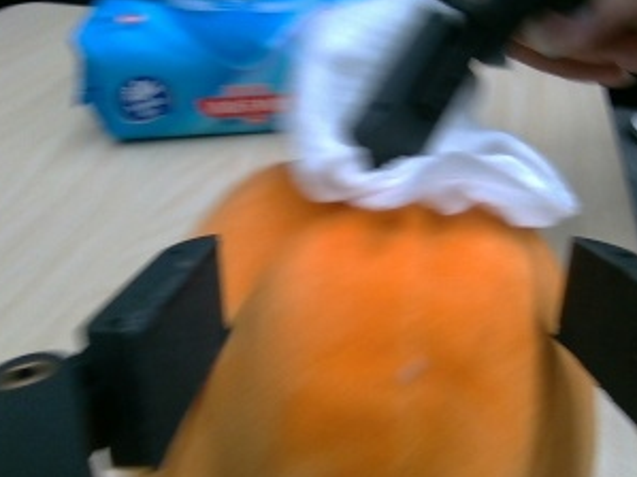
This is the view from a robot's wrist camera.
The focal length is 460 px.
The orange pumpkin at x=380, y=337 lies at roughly 0.095 metres from the camera.
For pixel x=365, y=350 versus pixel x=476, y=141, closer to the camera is pixel x=365, y=350.
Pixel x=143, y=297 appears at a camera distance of 0.072 metres.
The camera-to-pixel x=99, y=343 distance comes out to 0.064 metres.
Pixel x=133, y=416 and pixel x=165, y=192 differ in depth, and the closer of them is pixel x=133, y=416.
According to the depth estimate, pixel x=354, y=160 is 0.106 metres from the camera.
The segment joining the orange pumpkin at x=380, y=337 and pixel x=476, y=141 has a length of 0.059 metres.
